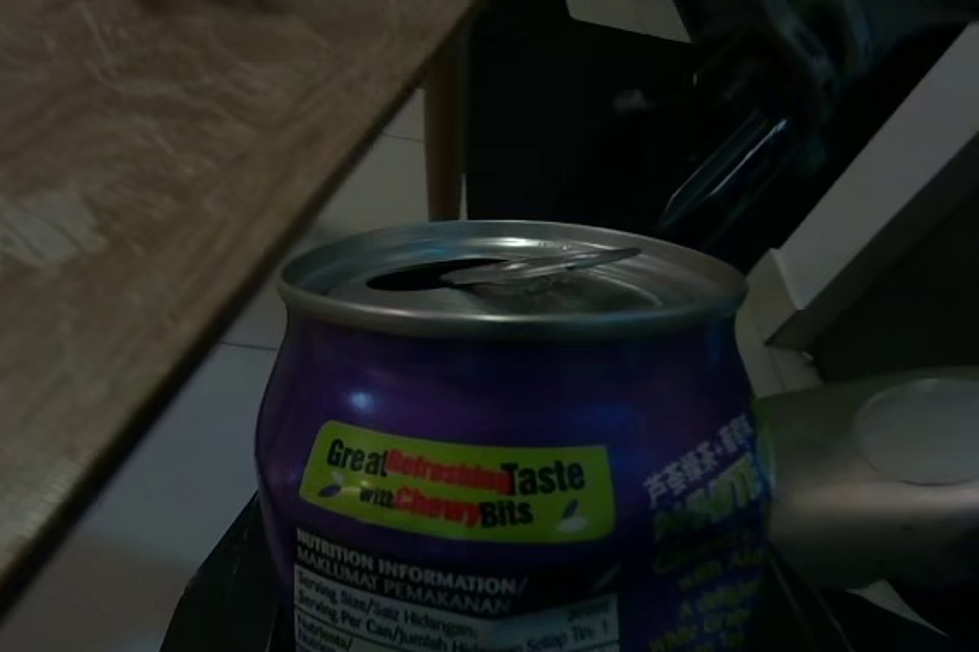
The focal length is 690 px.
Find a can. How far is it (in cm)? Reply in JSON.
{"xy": [515, 492], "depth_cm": 5.5}
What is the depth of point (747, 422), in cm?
6.4
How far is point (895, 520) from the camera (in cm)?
25.1
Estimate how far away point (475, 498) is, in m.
0.055
